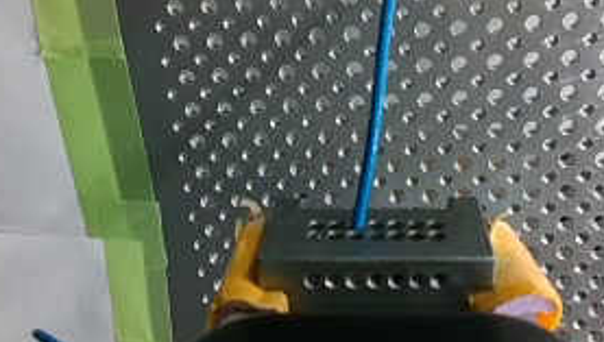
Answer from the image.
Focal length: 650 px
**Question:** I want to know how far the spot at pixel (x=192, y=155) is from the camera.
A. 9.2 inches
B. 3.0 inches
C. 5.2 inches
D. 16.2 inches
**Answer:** D

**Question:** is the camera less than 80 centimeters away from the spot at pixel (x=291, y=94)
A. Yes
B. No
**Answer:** A

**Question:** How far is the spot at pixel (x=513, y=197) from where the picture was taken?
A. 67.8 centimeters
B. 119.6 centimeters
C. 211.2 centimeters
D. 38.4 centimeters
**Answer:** D

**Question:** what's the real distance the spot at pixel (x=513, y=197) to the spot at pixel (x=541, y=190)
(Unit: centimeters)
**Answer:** 1.7 centimeters

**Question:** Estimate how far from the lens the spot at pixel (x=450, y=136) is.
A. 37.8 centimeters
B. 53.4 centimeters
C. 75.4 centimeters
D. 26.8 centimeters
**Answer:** A

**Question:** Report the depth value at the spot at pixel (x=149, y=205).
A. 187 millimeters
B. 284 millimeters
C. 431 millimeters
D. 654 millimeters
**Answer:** C

